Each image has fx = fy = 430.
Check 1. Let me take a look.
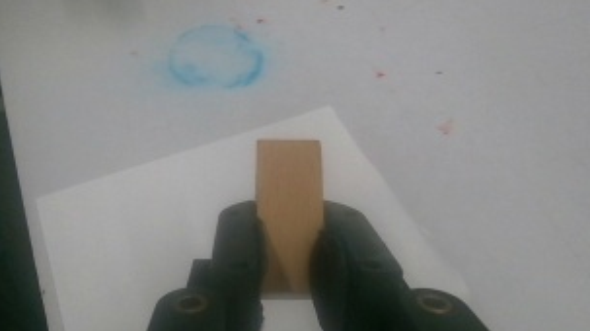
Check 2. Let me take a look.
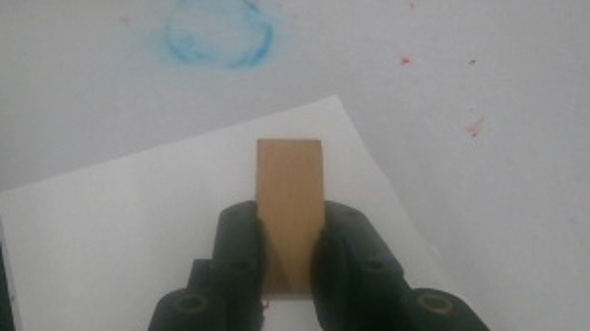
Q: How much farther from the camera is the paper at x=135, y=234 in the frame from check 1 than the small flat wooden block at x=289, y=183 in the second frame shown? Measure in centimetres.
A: 7.8
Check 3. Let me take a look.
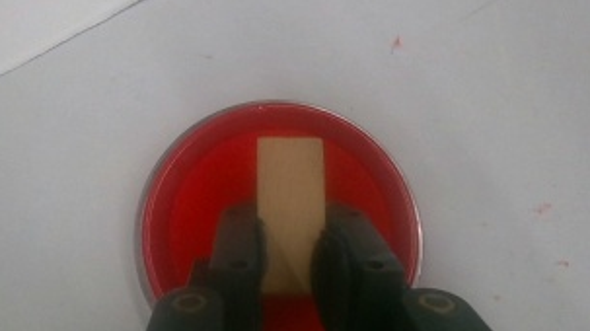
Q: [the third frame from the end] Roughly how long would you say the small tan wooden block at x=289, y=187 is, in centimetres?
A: 3.6
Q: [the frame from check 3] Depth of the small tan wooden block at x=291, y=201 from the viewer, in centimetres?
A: 9.3
